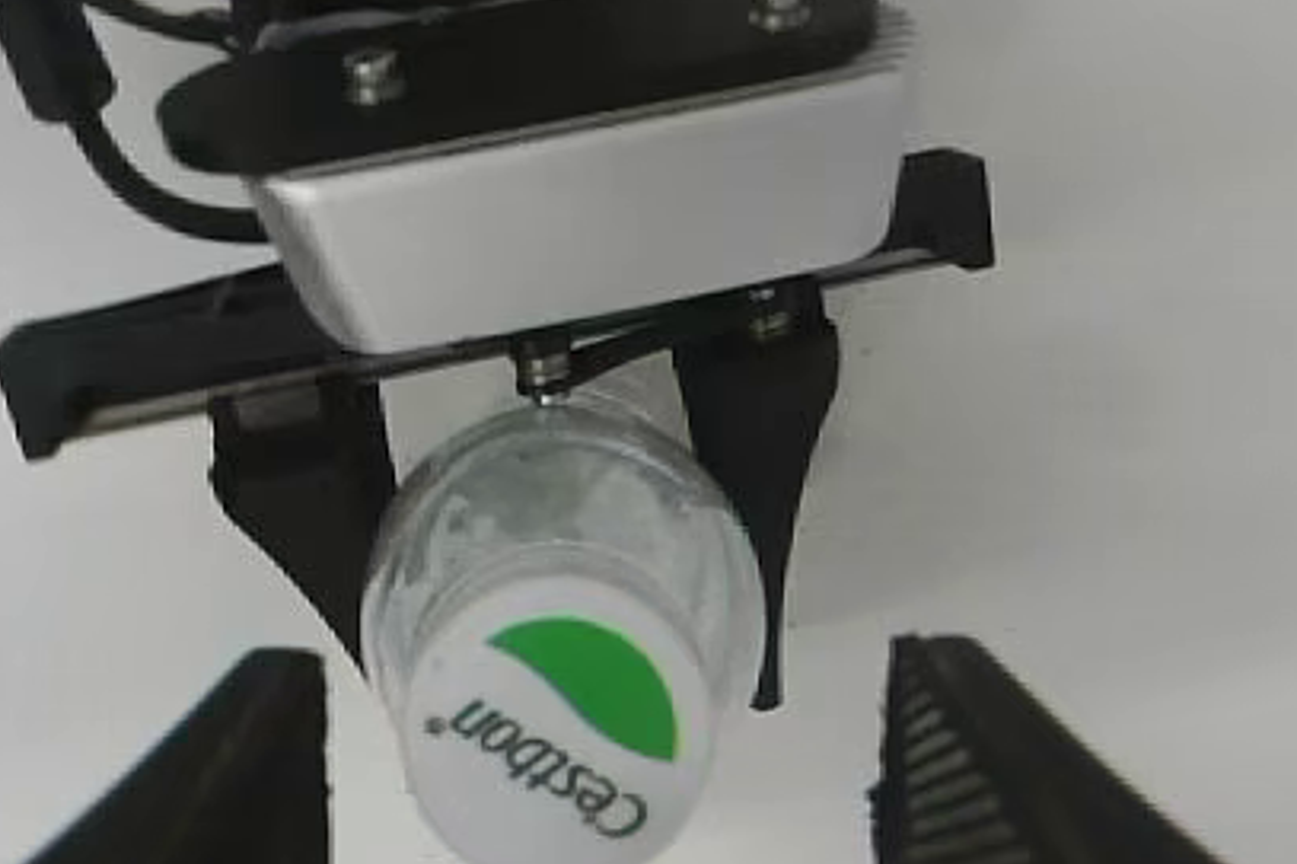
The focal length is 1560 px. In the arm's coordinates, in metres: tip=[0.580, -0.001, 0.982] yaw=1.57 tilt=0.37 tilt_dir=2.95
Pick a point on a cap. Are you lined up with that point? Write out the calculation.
Cap: pixel (543, 731)
Where the gripper would land: (580, 656)
Error right in the picture ≈ -0.004 m
Error up in the picture ≈ -0.008 m
Picture right, in the arm's axes = (cos(yaw), sin(yaw)) = (cos(1.57), sin(1.57)) = (0.001, 1.000)
Picture up, in the arm's axes = (-sin(yaw), cos(yaw)) = (-1.000, 0.001)
Move = error right * picture right + error up * picture up = -0.004 * (0.001, 1.000) + (-0.008) * (-1.000, 0.001) = (0.008, -0.004) m
Goal = tip + move = (0.580, -0.001) + (0.008, -0.004) = (0.588, -0.005) m
Length of the move = sqrt(0.008^2 + (-0.004)^2) = 0.009 m
Lined up (within 0.02 m)? 0.009 < 0.02, so yes
